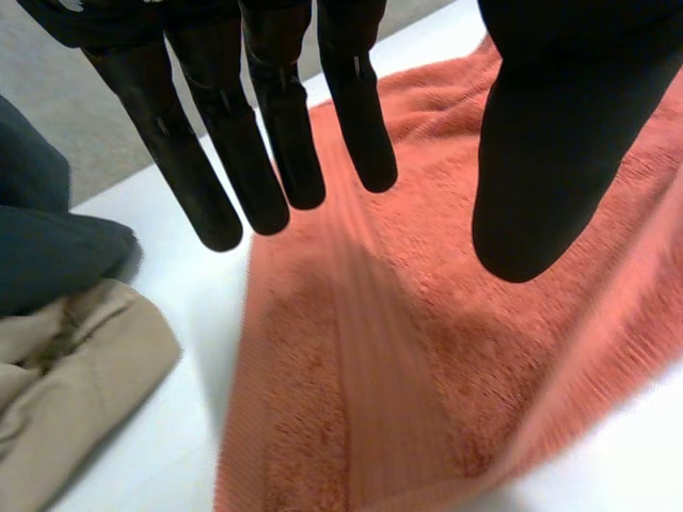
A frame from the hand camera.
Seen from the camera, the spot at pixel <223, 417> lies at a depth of 15.9 centimetres.
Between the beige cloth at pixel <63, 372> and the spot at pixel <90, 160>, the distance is 48.1 centimetres.
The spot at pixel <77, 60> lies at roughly 52.2 centimetres from the camera.
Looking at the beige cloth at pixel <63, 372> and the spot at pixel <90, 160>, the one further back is the spot at pixel <90, 160>.
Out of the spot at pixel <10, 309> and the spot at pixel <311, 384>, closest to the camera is the spot at pixel <311, 384>.
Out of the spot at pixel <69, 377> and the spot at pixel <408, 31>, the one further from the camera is the spot at pixel <408, 31>.
